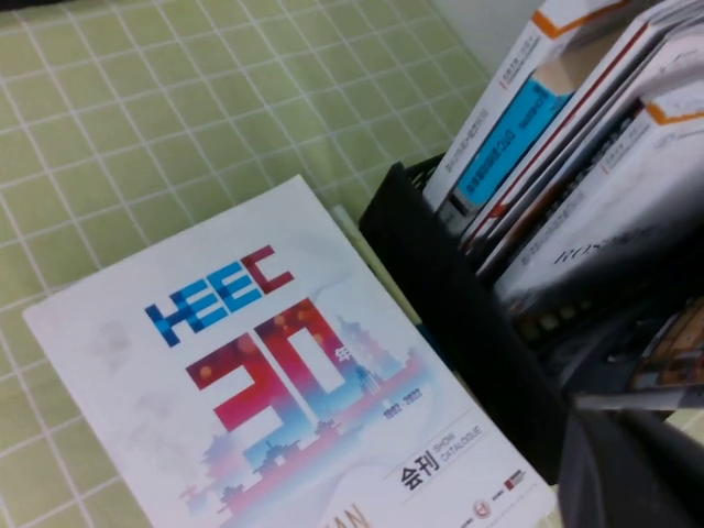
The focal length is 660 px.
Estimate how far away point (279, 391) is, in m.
0.43
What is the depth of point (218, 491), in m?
0.39
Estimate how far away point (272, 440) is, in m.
0.41
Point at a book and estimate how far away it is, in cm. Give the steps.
Position in the image: (253, 382)
Edges: (140, 504), (417, 332)
Size in the image = √((417 - 140)² + (504 - 332)²) = 326 px
Actual size ≈ 21.2 cm
Distance from the camera = focal length × actual size / size in the image = 660 × 21.2 / 326 = 42.9 cm
